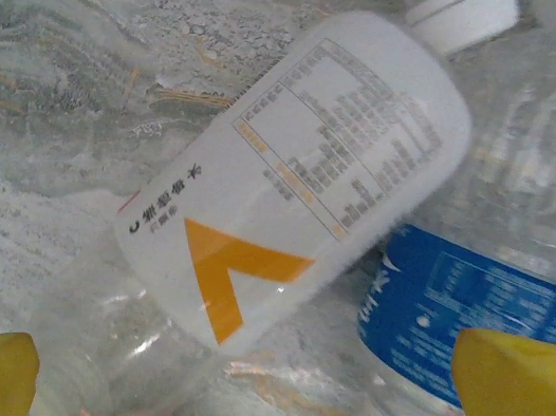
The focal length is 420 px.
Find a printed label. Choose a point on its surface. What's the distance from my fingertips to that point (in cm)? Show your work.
Where the fingertips would meet: at (242, 355), depth ≈ 9.3 cm
Printed label: at (275, 199), depth ≈ 11.3 cm
Forward = object depth − fingertip depth = 11.3 − 9.3 = 2.0 cm
Right of the fingertips ≈ 0.9 cm
Down from the fingertips ≈ -3.5 cm
Straight-line distance = √(forward² + right² + down²) = √(2.0² + 0.9² + (-3.5)²) = 4.1 cm
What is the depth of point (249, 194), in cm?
11.4
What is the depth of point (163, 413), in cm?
18.9
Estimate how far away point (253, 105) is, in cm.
12.1
